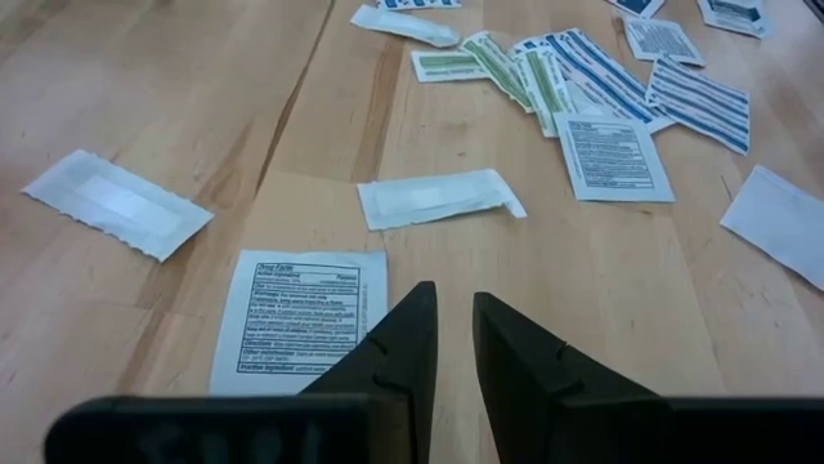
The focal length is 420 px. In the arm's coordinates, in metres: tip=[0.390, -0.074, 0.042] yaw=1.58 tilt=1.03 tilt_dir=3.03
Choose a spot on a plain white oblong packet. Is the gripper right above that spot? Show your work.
Plain white oblong packet: at (86, 187)
Going straight down, the gripper lands at: (430, 353)
Offset right in the image: about -0.124 m
Offset up in the image: about 0.052 m
Image right, in the arm's axes = (cos(yaw), sin(yaw)) = (cos(1.58), sin(1.58)) = (-0.009, 1.000)
Image up, in the arm's axes = (-sin(yaw), cos(yaw)) = (-1.000, -0.009)
Move = offset right * image right + offset up * image up = -0.124 * (-0.009, 1.000) + 0.052 * (-1.000, -0.009) = (-0.051, -0.124) m
Target = tip + move = (0.390, -0.074) + (-0.051, -0.124) = (0.339, -0.198) m
Length of the move = sqrt((-0.051)^2 + (-0.124)^2) = 0.134 m
Lined up (within 0.02 m)? 0.134 >= 0.02, so no
